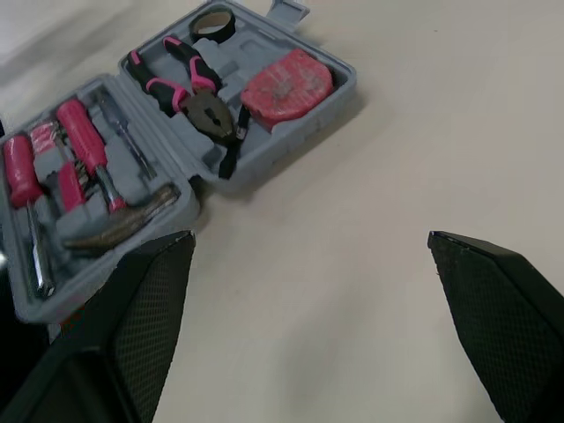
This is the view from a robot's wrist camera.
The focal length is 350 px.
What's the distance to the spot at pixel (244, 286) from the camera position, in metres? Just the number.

0.177

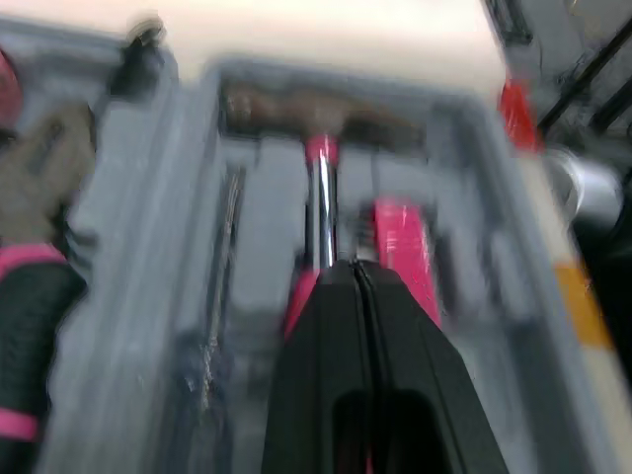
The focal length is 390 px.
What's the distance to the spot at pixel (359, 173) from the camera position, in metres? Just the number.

0.142

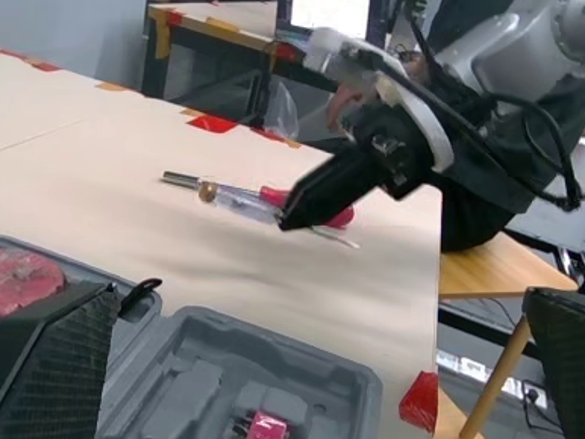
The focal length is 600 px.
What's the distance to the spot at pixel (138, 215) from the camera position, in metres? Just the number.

0.466

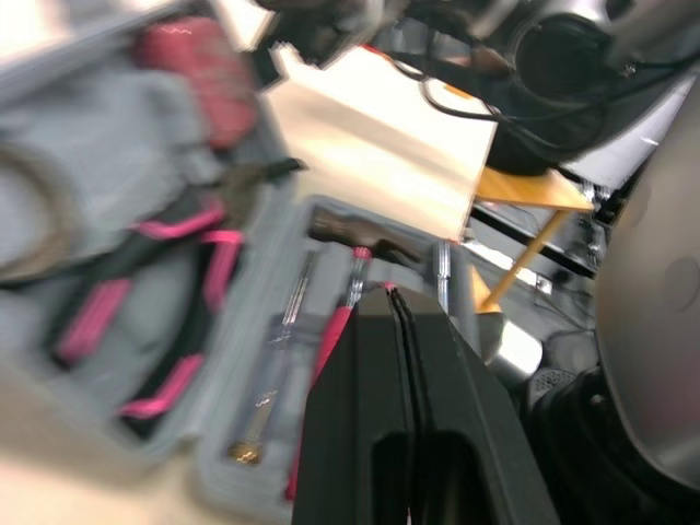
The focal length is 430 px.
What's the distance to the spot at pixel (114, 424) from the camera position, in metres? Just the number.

0.143

